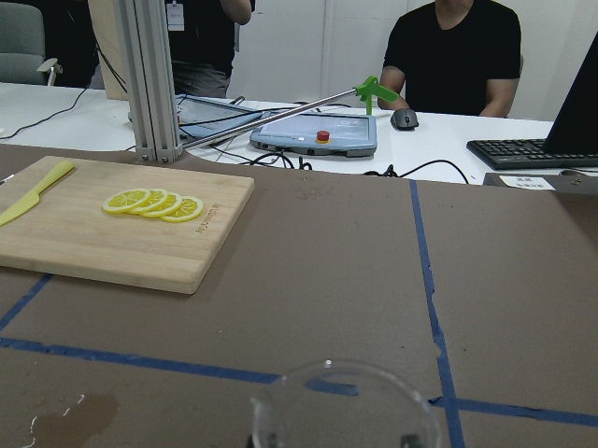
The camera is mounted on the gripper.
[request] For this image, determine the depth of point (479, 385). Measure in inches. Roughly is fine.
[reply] About 14 in.
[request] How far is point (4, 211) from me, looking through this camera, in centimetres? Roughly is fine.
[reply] Roughly 52 cm.
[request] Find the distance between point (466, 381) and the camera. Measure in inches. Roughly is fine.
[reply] Roughly 14 in from the viewpoint.
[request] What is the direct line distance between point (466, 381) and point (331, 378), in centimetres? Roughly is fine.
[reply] It's about 11 cm.
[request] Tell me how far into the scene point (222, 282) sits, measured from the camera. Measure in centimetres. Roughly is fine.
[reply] Roughly 45 cm from the viewpoint.
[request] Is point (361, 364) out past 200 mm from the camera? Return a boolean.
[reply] True
